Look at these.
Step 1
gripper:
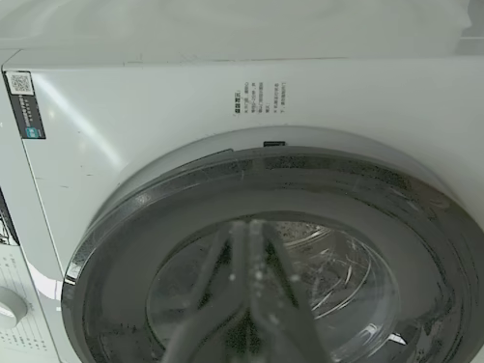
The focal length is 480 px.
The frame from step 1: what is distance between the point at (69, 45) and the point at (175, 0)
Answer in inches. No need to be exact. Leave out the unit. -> 10
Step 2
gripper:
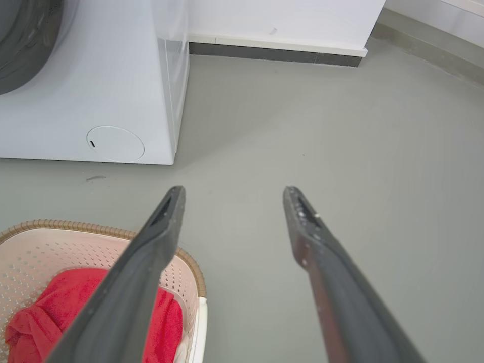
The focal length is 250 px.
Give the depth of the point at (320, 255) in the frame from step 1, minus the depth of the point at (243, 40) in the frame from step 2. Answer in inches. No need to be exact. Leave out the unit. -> -13
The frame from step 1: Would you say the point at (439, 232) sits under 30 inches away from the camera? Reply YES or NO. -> YES.
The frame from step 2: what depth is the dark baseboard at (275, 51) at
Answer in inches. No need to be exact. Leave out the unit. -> 38
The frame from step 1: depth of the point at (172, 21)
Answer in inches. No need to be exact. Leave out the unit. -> 22
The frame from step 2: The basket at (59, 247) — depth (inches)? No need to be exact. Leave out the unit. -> 15
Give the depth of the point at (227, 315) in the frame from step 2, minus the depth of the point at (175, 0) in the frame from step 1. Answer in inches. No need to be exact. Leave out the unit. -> -9
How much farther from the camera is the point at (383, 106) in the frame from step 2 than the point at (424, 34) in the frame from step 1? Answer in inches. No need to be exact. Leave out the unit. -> 16
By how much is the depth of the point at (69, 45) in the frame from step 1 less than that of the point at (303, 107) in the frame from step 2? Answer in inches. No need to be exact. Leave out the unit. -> 15
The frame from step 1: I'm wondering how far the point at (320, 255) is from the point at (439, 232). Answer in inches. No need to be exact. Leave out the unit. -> 7
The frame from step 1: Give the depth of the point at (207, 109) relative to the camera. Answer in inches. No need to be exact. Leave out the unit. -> 18
